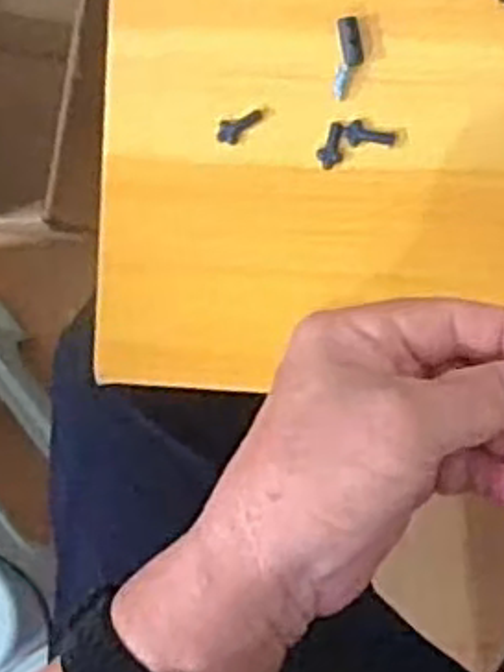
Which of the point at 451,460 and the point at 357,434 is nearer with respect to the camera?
the point at 357,434

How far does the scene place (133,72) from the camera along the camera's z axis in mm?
454

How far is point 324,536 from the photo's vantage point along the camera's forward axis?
325 mm

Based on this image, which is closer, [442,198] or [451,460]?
[451,460]

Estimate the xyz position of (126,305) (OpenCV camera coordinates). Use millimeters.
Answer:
(-53, -13, 459)

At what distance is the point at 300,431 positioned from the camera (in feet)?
1.086

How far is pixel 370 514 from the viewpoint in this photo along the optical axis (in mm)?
326

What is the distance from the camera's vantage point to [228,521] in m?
0.329

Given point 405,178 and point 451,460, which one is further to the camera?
point 405,178

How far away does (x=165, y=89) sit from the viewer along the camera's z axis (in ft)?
1.485

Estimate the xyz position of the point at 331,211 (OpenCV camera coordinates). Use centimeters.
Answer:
(3.3, -5.0, 44.0)

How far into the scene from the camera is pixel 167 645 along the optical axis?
1.061 feet

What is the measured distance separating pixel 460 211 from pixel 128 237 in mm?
139

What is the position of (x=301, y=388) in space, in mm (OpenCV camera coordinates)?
(16, 17, 339)

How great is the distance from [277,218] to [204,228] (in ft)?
0.103

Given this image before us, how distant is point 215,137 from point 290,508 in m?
0.188

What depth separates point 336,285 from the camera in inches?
17.33

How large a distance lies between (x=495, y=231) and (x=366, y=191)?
0.055 metres

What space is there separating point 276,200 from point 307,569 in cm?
17.1

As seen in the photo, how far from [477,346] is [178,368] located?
145 millimetres

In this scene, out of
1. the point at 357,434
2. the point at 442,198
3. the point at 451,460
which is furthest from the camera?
the point at 442,198

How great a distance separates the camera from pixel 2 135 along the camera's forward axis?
3.504 ft

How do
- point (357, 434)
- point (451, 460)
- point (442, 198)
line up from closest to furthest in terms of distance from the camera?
point (357, 434) → point (451, 460) → point (442, 198)
